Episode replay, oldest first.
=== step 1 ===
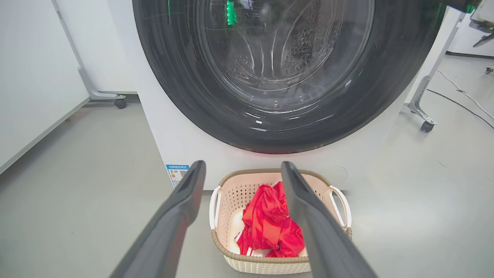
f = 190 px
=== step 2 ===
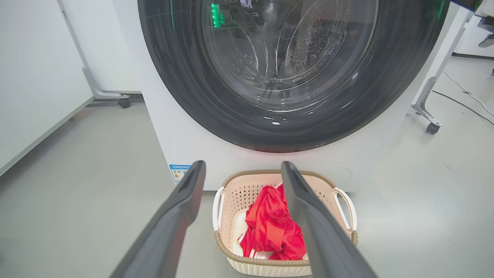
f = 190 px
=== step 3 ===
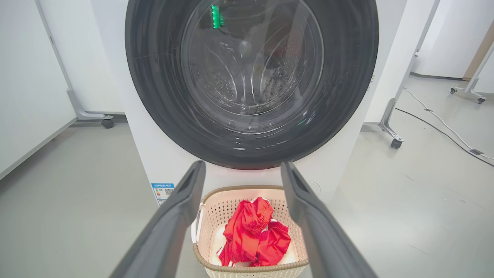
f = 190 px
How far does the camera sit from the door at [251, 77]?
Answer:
42.8 cm.
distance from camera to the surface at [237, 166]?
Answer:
46.3 cm.
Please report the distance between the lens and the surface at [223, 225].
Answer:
55.5 cm.
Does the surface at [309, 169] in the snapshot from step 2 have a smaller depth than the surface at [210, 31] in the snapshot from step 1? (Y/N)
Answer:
N.
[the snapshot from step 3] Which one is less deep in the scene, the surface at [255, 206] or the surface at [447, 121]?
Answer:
The surface at [255, 206].
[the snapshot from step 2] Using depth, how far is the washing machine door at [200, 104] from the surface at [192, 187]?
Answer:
30.7 cm.
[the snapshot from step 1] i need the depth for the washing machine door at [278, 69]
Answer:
39.0 cm.
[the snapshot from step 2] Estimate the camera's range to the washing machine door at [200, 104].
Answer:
36.2 cm.
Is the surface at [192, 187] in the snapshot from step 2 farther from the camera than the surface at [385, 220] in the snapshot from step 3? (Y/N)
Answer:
N.
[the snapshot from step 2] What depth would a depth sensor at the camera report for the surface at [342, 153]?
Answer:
46.9 cm.
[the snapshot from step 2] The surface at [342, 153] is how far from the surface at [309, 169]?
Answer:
9.1 cm.
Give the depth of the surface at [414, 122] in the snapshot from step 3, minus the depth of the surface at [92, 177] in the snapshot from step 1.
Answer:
66.1 cm.
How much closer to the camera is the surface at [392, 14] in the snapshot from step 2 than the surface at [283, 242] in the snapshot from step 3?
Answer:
20.7 cm.
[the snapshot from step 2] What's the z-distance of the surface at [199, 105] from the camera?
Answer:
36.5 cm.
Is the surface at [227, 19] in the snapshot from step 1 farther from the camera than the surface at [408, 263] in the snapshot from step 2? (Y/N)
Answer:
N.
